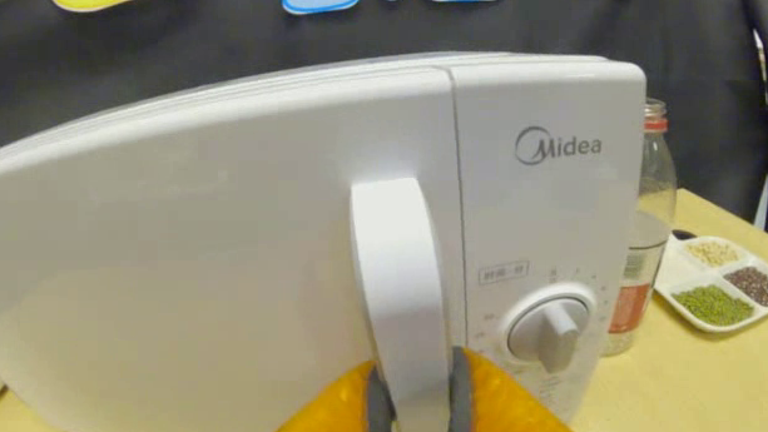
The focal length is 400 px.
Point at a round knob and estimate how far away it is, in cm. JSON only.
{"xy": [550, 328], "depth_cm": 14.3}
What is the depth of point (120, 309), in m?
0.119
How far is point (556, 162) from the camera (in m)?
0.127
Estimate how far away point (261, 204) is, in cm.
11.5
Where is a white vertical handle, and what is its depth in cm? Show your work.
Pixel: (400, 303)
Edge pixels: (370, 328), (444, 313)
Size in pixels = sqrt((444 - 370)^2 + (328 - 313)^2) = 76 px
Physical size: about 2.0 cm
Depth = focal length * physical size / size in pixels = 400 * 2.0 / 76 = 10.5 cm
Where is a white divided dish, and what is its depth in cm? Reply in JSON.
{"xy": [723, 283], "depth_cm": 31.8}
